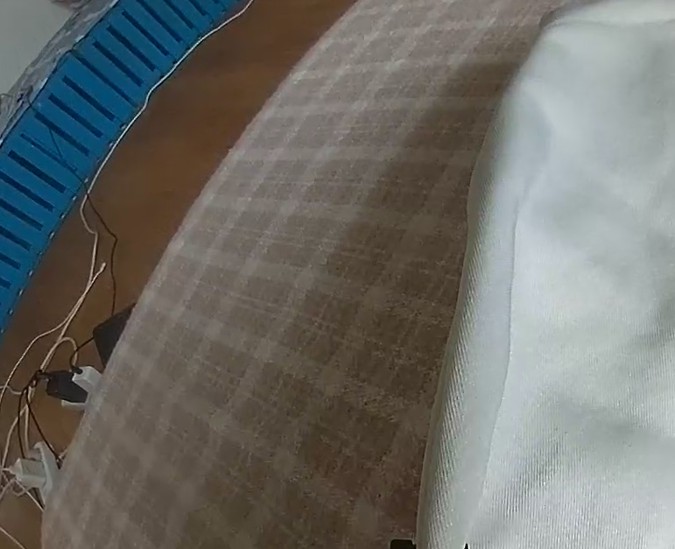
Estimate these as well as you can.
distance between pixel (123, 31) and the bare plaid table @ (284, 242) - 1.50 meters
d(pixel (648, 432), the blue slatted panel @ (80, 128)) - 1.61 meters
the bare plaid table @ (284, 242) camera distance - 0.28 meters
